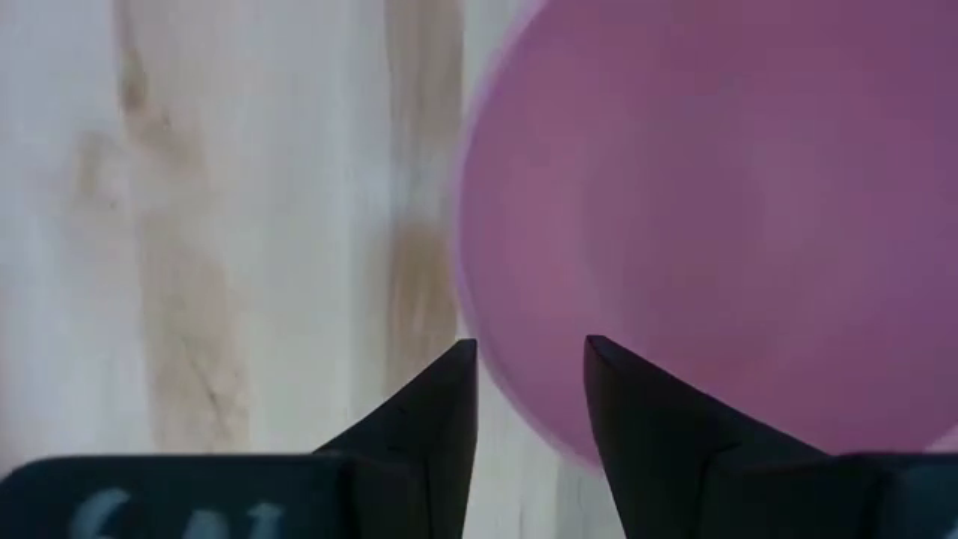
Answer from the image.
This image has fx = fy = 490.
[request] Straight-line distance, gripper fingertips to the pink bowl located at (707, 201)? Round it.
[reply] About 11 cm.
